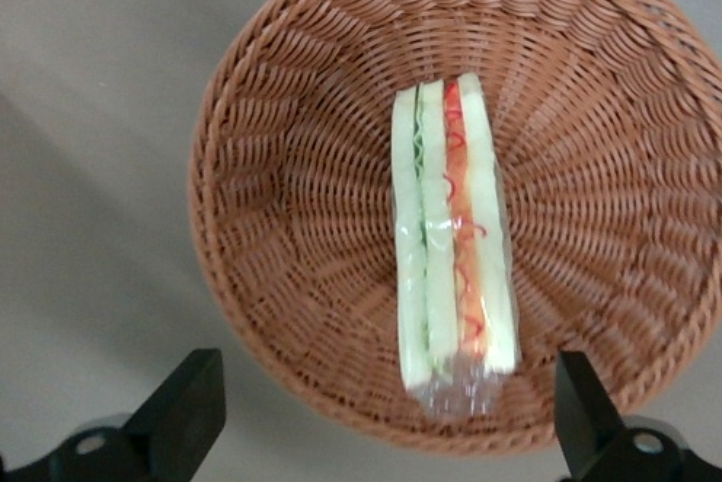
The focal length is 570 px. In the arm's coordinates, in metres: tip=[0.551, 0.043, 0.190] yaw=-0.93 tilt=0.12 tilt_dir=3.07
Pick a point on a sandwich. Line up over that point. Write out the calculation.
Sandwich: pixel (456, 235)
Going straight down, the gripper lands at: (425, 237)
Error right in the image ≈ 0.015 m
Error up in the image ≈ 0.001 m
Image right, in the arm's axes = (cos(yaw), sin(yaw)) = (cos(-0.93), sin(-0.93)) = (0.598, -0.802)
Image up, in the arm's axes = (-sin(yaw), cos(yaw)) = (0.802, 0.598)
Move = error right * image right + error up * image up = 0.015 * (0.598, -0.802) + 0.001 * (0.802, 0.598) = (0.010, -0.011) m
Goal = tip + move = (0.551, 0.043) + (0.010, -0.011) = (0.561, 0.032) m
Length of the move = sqrt(0.010^2 + (-0.011)^2) = 0.015 m
Already lined up (within 0.02 m)? 0.015 < 0.02, so yes
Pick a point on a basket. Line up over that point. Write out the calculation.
Basket: pixel (622, 157)
Going straight down, the gripper lands at: (425, 237)
Error right in the image ≈ 0.106 m
Error up in the image ≈ 0.020 m
Image right, in the arm's axes = (cos(yaw), sin(yaw)) = (cos(-0.93), sin(-0.93)) = (0.598, -0.802)
Image up, in the arm's axes = (-sin(yaw), cos(yaw)) = (0.802, 0.598)
Move = error right * image right + error up * image up = 0.106 * (0.598, -0.802) + 0.020 * (0.802, 0.598) = (0.079, -0.073) m
Goal = tip + move = (0.551, 0.043) + (0.079, -0.073) = (0.630, -0.030) m
Length of the move = sqrt(0.079^2 + (-0.073)^2) = 0.108 m
Already lined up (within 0.02 m)? 0.108 >= 0.02, so no
